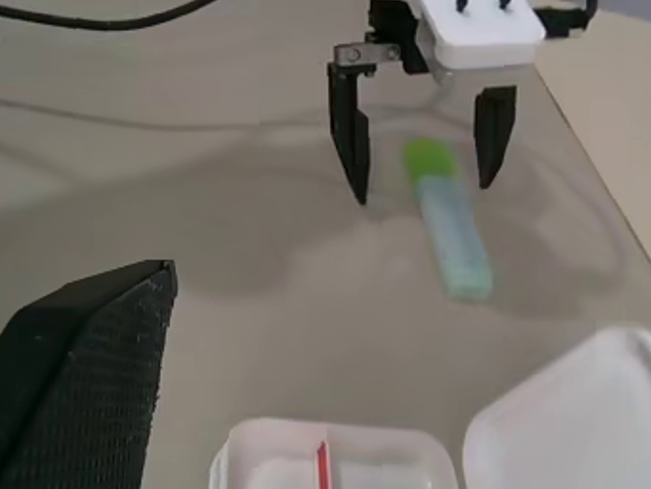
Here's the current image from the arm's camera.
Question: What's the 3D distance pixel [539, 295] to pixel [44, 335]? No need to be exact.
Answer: Around 13 inches.

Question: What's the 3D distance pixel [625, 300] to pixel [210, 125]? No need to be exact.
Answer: Around 9 inches.

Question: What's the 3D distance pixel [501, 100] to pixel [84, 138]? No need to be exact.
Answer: Around 8 inches.

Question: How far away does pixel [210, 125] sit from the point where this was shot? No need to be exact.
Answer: About 16 inches from the camera.

